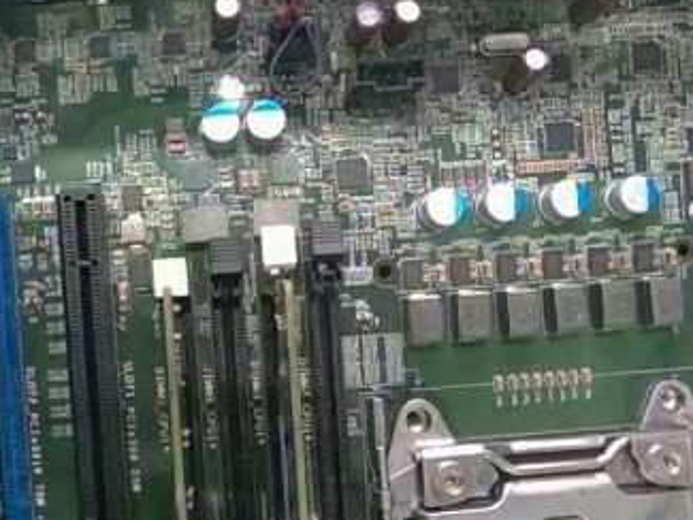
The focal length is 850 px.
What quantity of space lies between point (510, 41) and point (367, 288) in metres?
0.06

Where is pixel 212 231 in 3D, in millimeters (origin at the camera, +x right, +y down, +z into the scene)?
(-28, -6, 172)

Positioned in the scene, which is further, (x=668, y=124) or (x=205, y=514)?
(x=668, y=124)

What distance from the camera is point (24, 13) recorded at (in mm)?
176

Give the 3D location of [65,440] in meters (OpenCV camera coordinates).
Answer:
(-0.059, 0.038, 0.172)

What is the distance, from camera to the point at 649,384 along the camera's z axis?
0.627ft

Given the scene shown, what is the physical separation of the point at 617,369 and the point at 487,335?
0.03 meters

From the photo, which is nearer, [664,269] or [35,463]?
[35,463]

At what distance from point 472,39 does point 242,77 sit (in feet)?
0.17

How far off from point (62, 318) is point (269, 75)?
0.07m

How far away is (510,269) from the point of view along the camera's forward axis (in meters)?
0.19

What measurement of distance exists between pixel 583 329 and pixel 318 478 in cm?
6.5

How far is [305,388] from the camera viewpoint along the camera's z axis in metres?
0.18

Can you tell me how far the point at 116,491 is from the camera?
0.17m

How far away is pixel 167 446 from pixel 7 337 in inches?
1.58

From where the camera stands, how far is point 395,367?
183 mm

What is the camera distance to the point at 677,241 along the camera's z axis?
194mm

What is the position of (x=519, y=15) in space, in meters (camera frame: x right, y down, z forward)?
(0.037, -0.053, 0.192)

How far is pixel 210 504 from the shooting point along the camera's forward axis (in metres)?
0.17

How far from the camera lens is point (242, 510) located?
0.574ft
